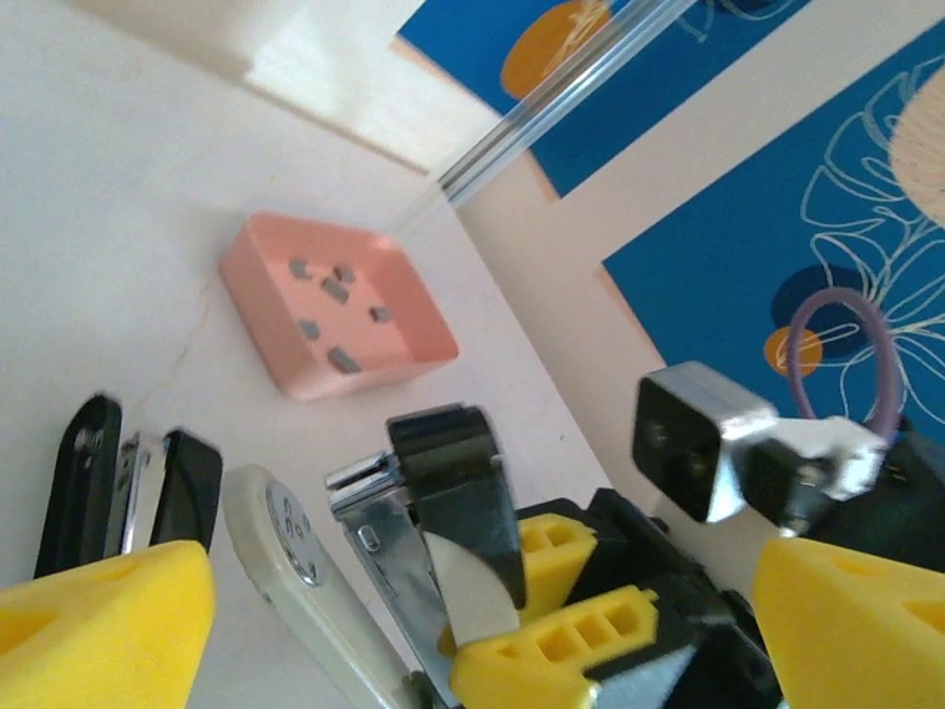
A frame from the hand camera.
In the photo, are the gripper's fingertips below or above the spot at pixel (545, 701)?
The gripper's fingertips appear above the spot at pixel (545, 701) in the photo.
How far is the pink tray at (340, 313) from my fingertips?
That's about 40.0 centimeters.
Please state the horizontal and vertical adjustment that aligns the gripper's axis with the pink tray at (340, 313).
The gripper should go 11.2 centimeters left and 10.3 centimeters down.
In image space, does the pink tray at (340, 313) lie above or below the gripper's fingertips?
The pink tray at (340, 313) appears above the gripper's fingertips in the picture.
